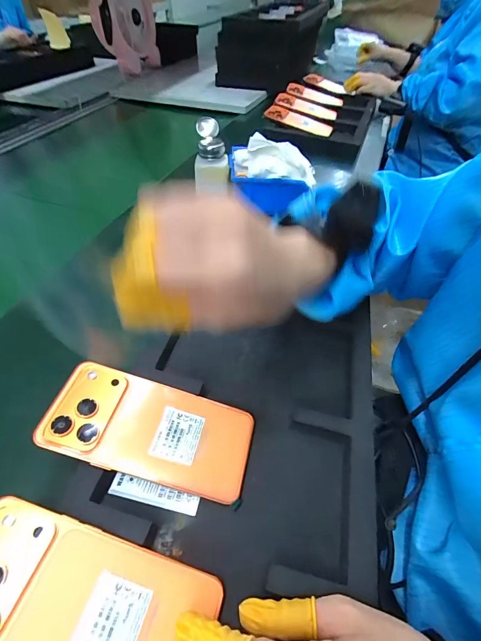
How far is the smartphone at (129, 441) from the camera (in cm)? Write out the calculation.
Opposite edges: (53, 401), (246, 462)
True span across the view ≈ 16.8 cm
Span in pixels = √((246 − 53)² + (462 − 401)²) = 202 px
Focal length ≈ 320 px
Depth = focal length × true span ÷ span in pixels = 320 × 16.8 ÷ 202 = 26.6 cm
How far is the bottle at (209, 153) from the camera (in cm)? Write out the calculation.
Opposite edges: (211, 117), (211, 190)
True span across the view ≈ 11.4 cm
Span in pixels = 190 − 117 = 73 px
Depth = focal length × true span ÷ span in pixels = 320 × 11.4 ÷ 73 = 50.0 cm
